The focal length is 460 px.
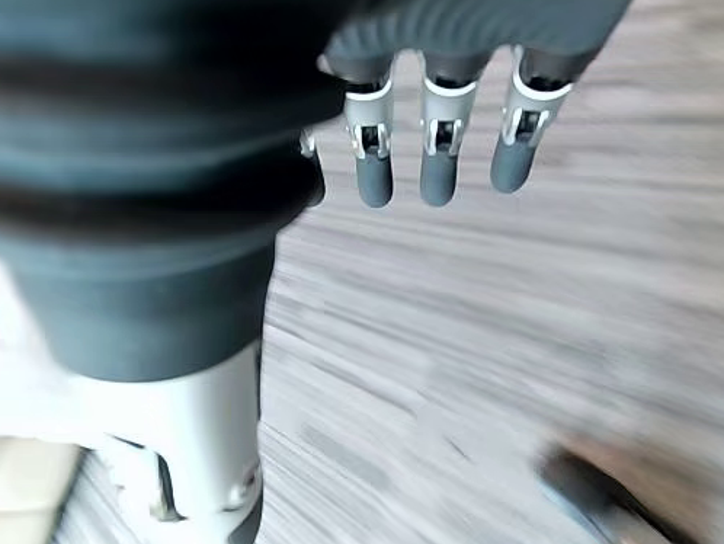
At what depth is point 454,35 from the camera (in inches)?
3.04

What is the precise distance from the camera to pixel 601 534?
0.518 meters

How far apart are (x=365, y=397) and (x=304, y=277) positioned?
11.38 inches

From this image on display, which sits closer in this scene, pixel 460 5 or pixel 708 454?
pixel 460 5

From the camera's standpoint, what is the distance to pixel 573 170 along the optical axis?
676mm

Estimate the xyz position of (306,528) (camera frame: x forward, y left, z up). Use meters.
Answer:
(0.768, 0.096, -0.442)

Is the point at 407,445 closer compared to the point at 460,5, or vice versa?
the point at 460,5

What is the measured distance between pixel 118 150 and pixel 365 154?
128 mm

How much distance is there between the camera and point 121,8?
39mm

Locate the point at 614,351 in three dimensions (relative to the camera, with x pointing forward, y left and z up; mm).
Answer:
(583, -317, -101)

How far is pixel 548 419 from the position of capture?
60.3 centimetres

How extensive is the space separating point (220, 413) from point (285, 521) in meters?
0.849

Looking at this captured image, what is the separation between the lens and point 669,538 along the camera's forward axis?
50.1 centimetres

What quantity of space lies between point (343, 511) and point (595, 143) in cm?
68.3

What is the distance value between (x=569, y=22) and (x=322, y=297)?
0.827 m

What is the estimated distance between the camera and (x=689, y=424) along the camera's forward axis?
0.519 metres

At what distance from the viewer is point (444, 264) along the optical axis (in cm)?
75.9

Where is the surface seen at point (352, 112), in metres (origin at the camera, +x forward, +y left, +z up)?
(0.144, 0.003, 0.049)

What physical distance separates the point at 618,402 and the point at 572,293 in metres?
0.149

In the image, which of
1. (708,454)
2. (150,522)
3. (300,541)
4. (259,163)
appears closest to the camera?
(259,163)

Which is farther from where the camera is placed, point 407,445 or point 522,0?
point 407,445

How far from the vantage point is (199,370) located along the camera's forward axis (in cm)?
6.2

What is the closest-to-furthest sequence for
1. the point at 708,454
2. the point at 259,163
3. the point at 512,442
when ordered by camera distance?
the point at 259,163 < the point at 708,454 < the point at 512,442
